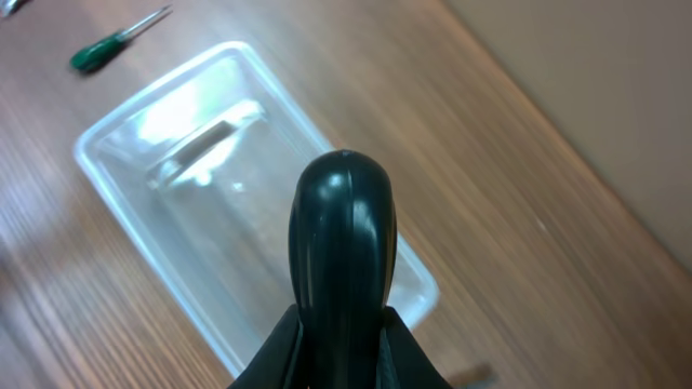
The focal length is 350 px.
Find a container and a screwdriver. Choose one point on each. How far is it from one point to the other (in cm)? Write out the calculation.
Container: pixel (193, 158), depth ~ 41.1 cm
Screwdriver: pixel (92, 57), depth ~ 41.2 cm
Gap in the image plane ~ 17.0 cm
Depth gap = 41.2 - 41.1 = 0.1 cm
Total distance = sqrt(gap in the image plane**2 + depth gap**2) = sqrt(17.0**2 + 0.1**2) = 17.0 cm
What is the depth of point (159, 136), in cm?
41.3
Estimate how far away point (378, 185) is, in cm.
7.6
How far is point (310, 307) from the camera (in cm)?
7.7
